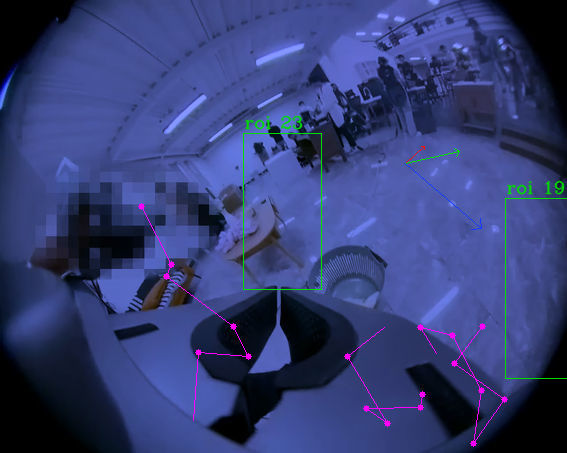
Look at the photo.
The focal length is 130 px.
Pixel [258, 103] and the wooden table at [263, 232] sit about 5.48 meters from each other.
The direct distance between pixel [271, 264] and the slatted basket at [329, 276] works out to 0.72 meters.
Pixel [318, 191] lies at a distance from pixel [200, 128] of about 4.47 meters.
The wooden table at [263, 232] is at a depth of 0.90 meters.
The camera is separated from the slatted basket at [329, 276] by 0.75 meters.
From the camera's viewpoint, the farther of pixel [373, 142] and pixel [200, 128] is pixel [200, 128].
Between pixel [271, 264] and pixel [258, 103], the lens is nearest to pixel [271, 264].
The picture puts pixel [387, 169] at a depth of 1.34 meters.
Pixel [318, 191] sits 1.93 meters from the camera.
